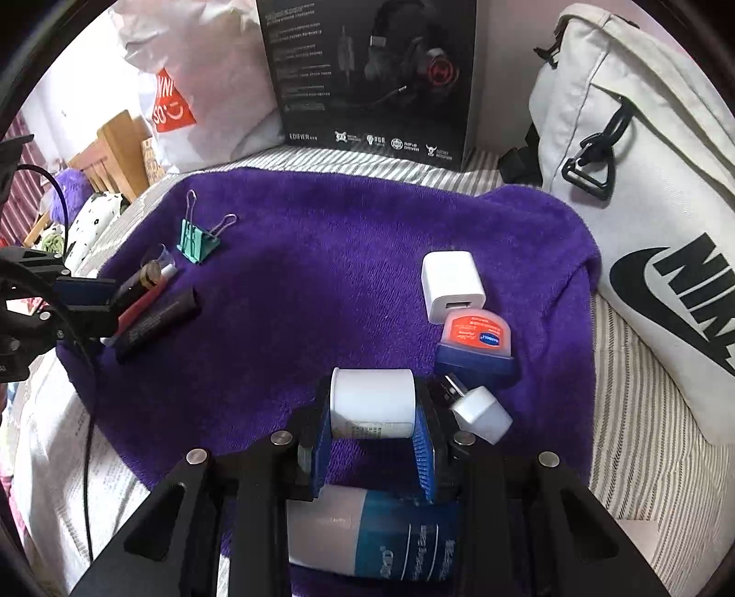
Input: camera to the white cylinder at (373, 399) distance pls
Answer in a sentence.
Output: The distance from the camera to the white cylinder at (373, 399) is 9.9cm.
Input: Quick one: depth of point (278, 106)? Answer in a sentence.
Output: Looking through the camera, point (278, 106) is about 24.4cm away.
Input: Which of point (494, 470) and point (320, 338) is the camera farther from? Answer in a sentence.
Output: When point (494, 470) and point (320, 338) are compared by camera distance, the farther is point (320, 338).
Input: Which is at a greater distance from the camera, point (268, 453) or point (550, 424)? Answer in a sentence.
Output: Of point (268, 453) and point (550, 424), the one sitting further away is point (550, 424).
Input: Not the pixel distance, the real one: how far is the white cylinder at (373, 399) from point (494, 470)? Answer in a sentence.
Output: The white cylinder at (373, 399) and point (494, 470) are 5.0cm apart.
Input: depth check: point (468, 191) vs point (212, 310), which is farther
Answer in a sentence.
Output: Seen from the camera, of point (468, 191) and point (212, 310) the further one is point (468, 191).
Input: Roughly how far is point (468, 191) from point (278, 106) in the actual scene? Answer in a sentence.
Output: Between point (468, 191) and point (278, 106), the distance is 23.0cm.
